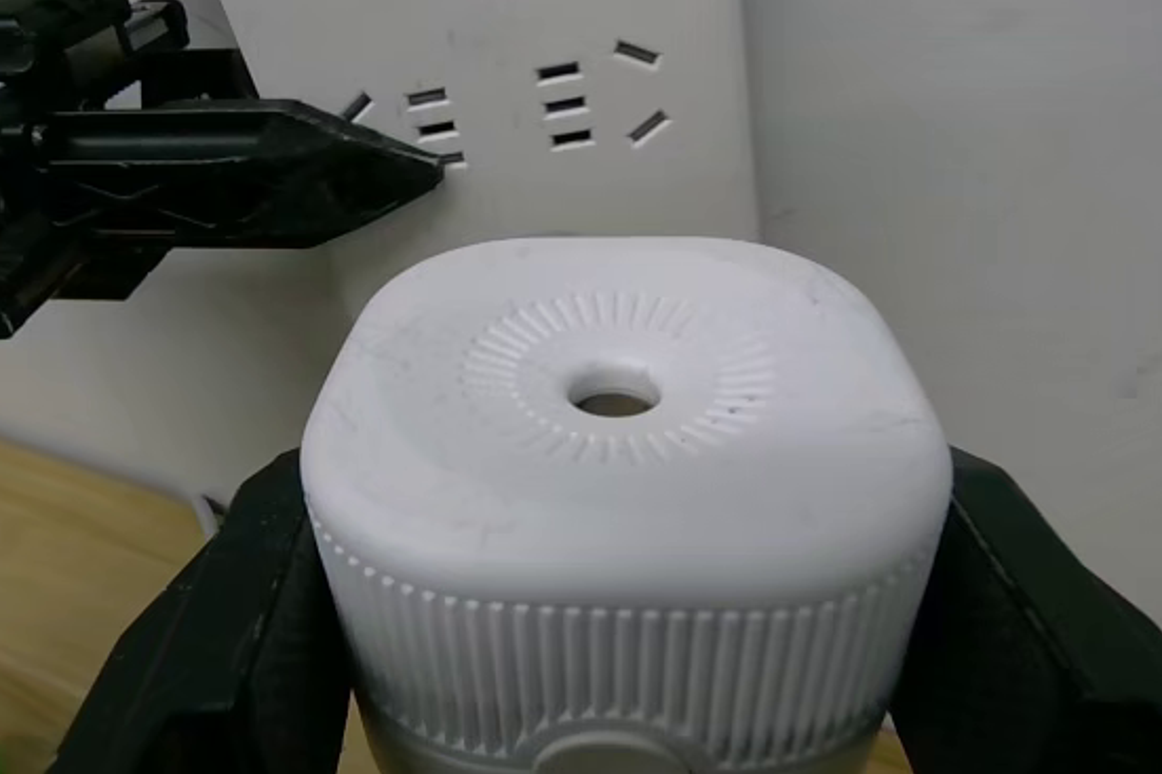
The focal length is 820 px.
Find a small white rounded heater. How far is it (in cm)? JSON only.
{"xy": [629, 479], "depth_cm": 6.5}
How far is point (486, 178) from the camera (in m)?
0.170
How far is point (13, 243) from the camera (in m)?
0.153
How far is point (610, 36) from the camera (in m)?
0.149
